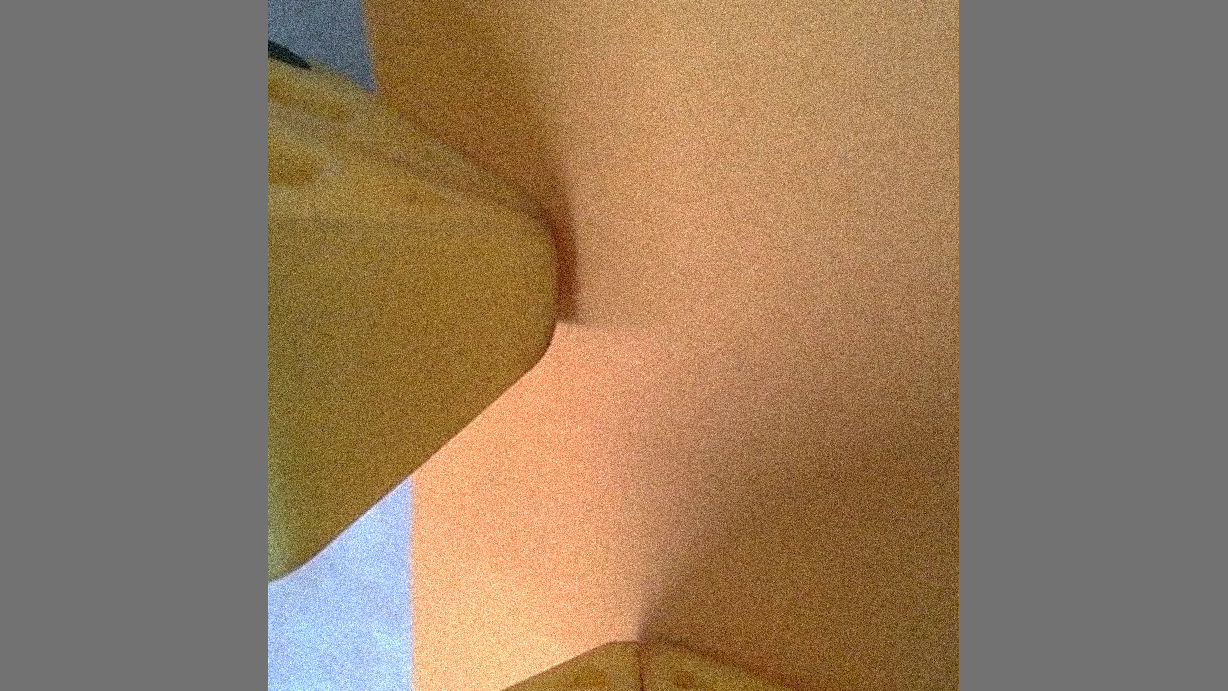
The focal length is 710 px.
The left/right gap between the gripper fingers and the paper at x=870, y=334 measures twenty millimetres right.
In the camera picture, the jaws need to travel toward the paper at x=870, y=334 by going up.
